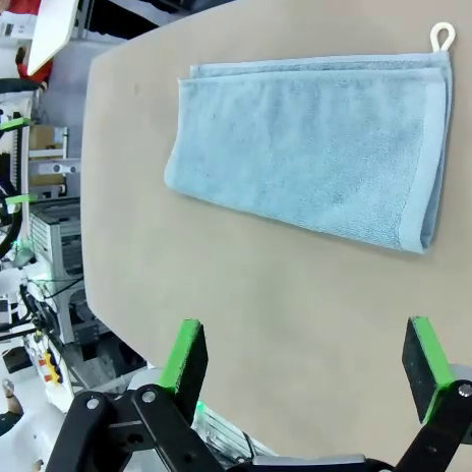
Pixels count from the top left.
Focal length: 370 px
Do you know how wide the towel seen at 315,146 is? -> That'd be about 17.7cm.
